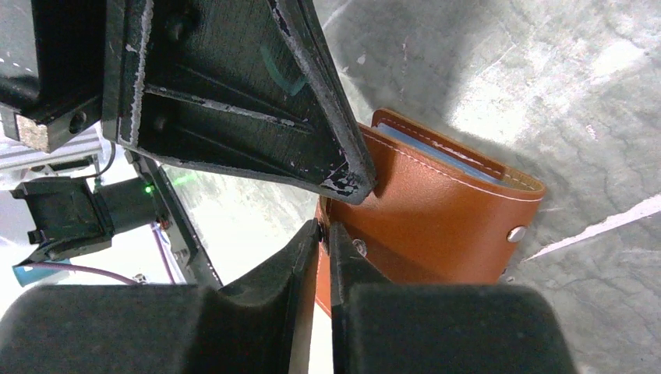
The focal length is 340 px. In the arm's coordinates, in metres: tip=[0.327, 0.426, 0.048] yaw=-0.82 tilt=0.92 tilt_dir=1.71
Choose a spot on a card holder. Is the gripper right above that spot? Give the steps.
Card holder: pixel (441, 220)
Spot straight below the gripper: (370, 207)
Offset right in the image ≈ 0.050 m
Offset up in the image ≈ 0.019 m, ignoring height (the point only appears below the landing spot because of the viewpoint)
Image right, in the arm's axes = (cos(yaw), sin(yaw)) = (cos(-0.82), sin(-0.82)) = (0.682, -0.731)
Image up, in the arm's axes = (-sin(yaw), cos(yaw)) = (0.731, 0.682)
Move = offset right × image right + offset up × image up = 0.050 × (0.682, -0.731) + 0.019 × (0.731, 0.682) = (0.048, -0.024) m
Target = tip + move = (0.327, 0.426) + (0.048, -0.024) = (0.375, 0.402) m
Distance to move = √(0.048² + (-0.024)²) = 0.054 m
Lined up (within 0.02 m)? 0.054 ≥ 0.02, so no
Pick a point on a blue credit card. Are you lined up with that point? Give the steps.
Blue credit card: pixel (384, 128)
Spot straight below the gripper: (370, 207)
Offset right in the image ≈ 0.013 m
Offset up in the image ≈ 0.043 m
Image right, in the arm's axes = (cos(yaw), sin(yaw)) = (cos(-0.82), sin(-0.82)) = (0.682, -0.731)
Image up, in the arm's axes = (-sin(yaw), cos(yaw)) = (0.731, 0.682)
Move = offset right × image right + offset up × image up = 0.013 × (0.682, -0.731) + 0.043 × (0.731, 0.682) = (0.040, 0.020) m
Target = tip + move = (0.327, 0.426) + (0.040, 0.020) = (0.367, 0.446) m
Distance to move = √(0.040² + 0.020²) = 0.045 m
Lined up (within 0.02 m)? 0.045 ≥ 0.02, so no
